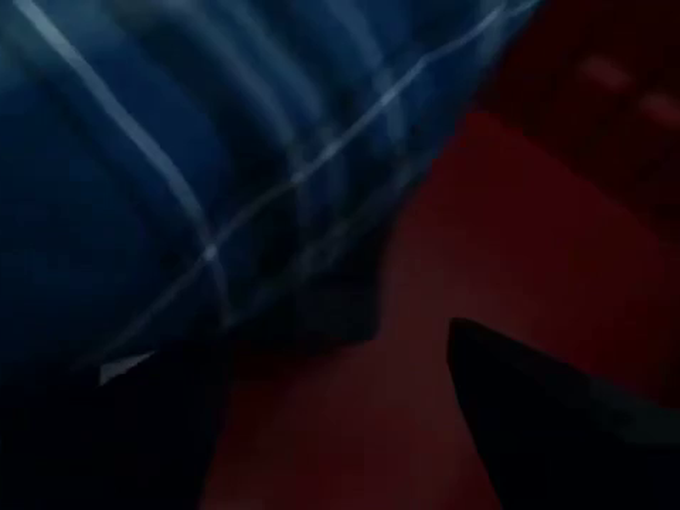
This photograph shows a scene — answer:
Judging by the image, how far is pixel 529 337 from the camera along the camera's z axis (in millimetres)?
240

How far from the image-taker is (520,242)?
25.8cm

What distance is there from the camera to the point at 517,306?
9.65 inches

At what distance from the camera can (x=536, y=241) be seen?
0.853 ft

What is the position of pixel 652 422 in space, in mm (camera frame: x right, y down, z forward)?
(41, 22, 64)

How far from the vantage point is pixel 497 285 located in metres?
0.248

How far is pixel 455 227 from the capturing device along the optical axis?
257 millimetres

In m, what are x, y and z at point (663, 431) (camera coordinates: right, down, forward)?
(0.041, 0.022, 0.061)

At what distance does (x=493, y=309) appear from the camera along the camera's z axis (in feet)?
0.796

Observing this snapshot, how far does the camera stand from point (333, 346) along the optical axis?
0.225 m

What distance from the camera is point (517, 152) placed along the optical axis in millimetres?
278
